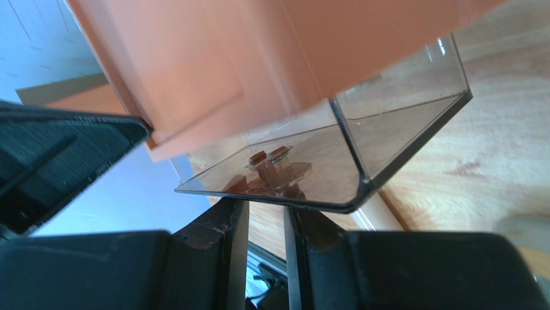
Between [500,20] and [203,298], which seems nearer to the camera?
[203,298]

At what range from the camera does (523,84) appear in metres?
0.139

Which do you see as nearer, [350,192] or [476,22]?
[350,192]

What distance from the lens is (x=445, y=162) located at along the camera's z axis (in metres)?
0.188

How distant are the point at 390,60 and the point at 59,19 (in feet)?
1.918

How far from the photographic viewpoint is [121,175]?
2.030 ft

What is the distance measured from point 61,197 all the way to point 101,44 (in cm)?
8.8

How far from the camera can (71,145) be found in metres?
0.143

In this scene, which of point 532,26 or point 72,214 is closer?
point 532,26

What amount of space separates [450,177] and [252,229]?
0.408 m

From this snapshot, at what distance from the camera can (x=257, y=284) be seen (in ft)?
1.930

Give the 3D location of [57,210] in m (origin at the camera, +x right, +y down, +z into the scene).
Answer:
(-0.113, 0.030, 0.145)

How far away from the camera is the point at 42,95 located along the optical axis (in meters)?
0.429

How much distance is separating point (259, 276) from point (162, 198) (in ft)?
0.966

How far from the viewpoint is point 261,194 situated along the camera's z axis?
111 mm

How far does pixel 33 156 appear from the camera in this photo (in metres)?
0.139

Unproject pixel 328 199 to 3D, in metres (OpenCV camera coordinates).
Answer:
(0.017, 0.014, 0.085)
